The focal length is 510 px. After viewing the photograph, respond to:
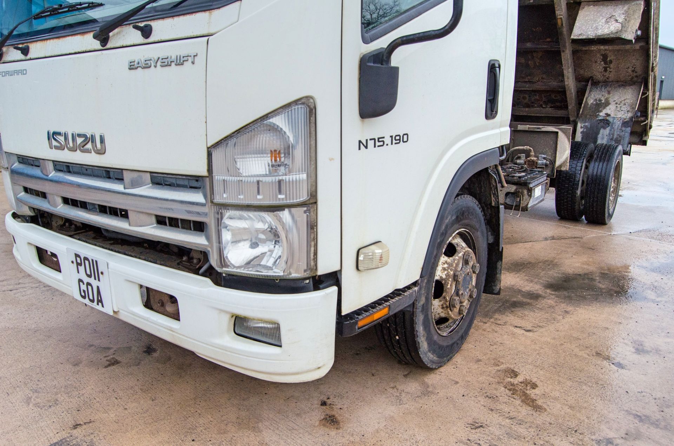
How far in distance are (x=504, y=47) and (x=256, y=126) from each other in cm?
168

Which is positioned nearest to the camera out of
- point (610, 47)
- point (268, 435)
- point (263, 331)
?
point (263, 331)

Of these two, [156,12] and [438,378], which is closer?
[156,12]

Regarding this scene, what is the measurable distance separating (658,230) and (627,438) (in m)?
4.23

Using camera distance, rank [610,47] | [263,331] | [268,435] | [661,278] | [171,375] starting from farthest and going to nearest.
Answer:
[610,47]
[661,278]
[171,375]
[268,435]
[263,331]

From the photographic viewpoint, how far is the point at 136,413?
2389 mm

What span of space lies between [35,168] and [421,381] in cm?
223

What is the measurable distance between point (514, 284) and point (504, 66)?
1990 mm

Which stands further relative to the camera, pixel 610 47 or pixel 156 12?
pixel 610 47

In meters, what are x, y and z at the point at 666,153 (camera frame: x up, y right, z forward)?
(1.68, 7.93, 12.25)

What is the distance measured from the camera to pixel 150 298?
84.6 inches

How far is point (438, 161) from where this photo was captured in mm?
2318

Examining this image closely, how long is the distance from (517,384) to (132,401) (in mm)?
1950

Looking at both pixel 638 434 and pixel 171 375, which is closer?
pixel 638 434

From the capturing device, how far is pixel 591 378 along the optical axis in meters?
2.73

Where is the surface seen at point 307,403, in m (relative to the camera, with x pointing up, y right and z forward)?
(-0.88, -0.14, 2.49)

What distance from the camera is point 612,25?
4574mm

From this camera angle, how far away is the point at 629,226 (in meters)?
5.94

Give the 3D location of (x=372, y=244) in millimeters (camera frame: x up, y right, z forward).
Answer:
(-82, 138, 1987)

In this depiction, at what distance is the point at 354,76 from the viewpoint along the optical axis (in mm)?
1764

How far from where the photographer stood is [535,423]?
2.35 m

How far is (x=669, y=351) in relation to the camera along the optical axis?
10.00 feet

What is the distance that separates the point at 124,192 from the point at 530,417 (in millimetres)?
2081
